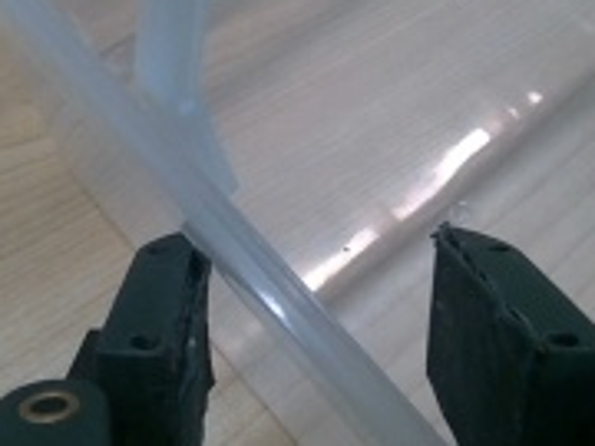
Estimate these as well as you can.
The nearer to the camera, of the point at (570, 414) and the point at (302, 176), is the point at (570, 414).
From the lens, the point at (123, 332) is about 76 millimetres away.
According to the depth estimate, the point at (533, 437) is 78 millimetres from the camera.
